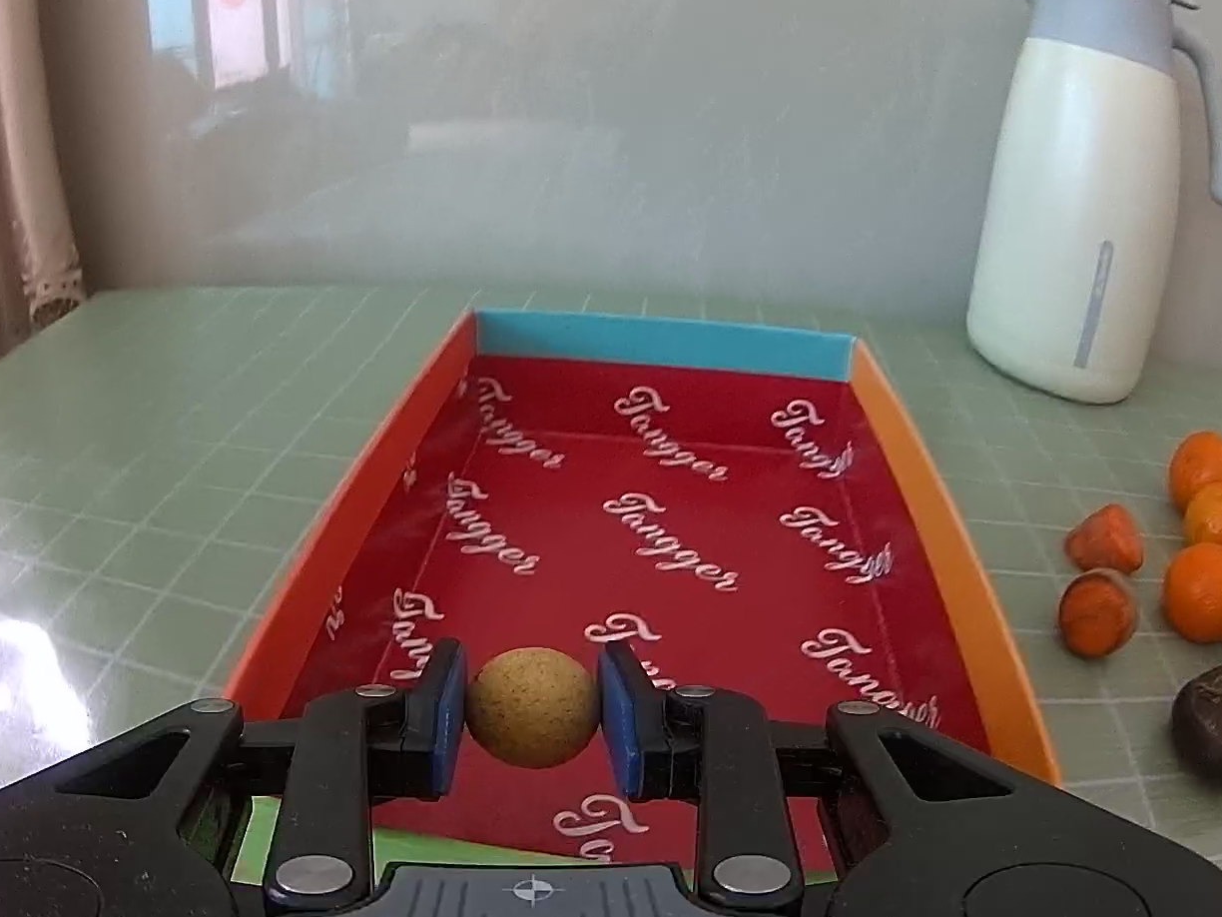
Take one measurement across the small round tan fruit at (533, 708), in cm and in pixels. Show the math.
True span ≈ 2.1 cm
Edge pixels: (533, 647), (533, 768)
Apparent span = 768 - 647 = 121 px
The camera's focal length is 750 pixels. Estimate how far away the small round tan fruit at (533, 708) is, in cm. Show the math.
Distance from the camera = focal length · true span / apparent span = 750 · 2.1 / 121 = 13.0 cm
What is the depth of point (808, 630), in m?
0.225
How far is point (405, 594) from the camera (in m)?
0.242
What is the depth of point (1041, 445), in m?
0.323
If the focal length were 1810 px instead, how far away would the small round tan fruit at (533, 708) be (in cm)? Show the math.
Distance from the camera = focal length · true span / apparent span = 1810 · 2.1 / 121 = 31.4 cm
